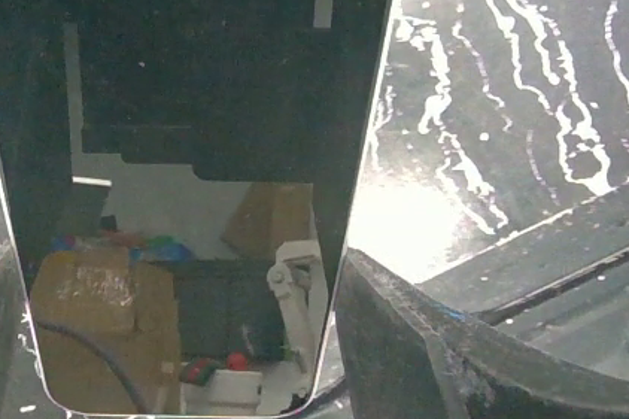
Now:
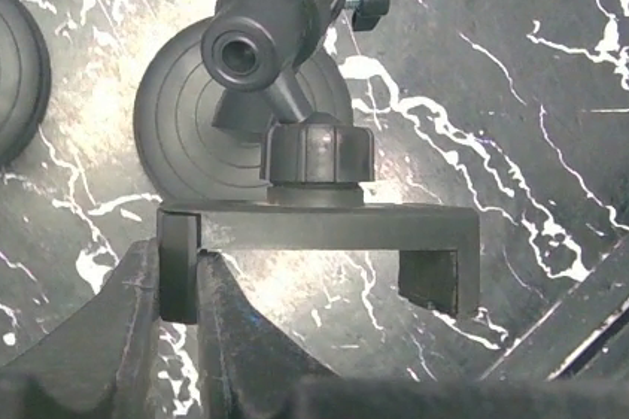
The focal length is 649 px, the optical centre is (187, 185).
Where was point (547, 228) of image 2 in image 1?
[580, 130]
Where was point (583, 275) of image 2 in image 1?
[602, 190]
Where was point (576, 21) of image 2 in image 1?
out of view
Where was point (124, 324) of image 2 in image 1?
on the gripper
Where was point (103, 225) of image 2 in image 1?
out of view
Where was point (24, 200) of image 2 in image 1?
out of view
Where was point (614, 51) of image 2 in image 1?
out of view
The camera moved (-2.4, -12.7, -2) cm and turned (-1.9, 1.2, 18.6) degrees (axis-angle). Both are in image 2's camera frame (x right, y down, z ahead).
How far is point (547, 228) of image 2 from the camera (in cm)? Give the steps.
In image 1: (580, 130)
Lens distortion: small
Without the rotation = (580, 130) rotated by (1.9, -1.2, -18.6) degrees = (523, -10)
Disparity in y = -10 - 228 = -238 px
Pixels from centre = -10 - 185 = -195 px
Depth = (focal length * move down - pixels from centre * move ahead) / disparity = (649 * (-12.7) - (-195) * (-2)) / (-238) = (-8242.3 - 390) / (-238) = -8632.3 / (-238) = 36.3 cm
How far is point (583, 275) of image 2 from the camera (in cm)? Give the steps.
In image 1: (602, 190)
Lens distortion: small
Without the rotation = (602, 190) rotated by (1.9, -1.2, -18.6) degrees = (562, 40)
Disparity in y = 40 - 275 = -235 px
Pixels from centre = 40 - 185 = -145 px
Depth = (focal length * move down - pixels from centre * move ahead) / disparity = (649 * (-12.7) - (-145) * (-2)) / (-235) = (-8242.3 - 290) / (-235) = -8532.3 / (-235) = 36.3 cm
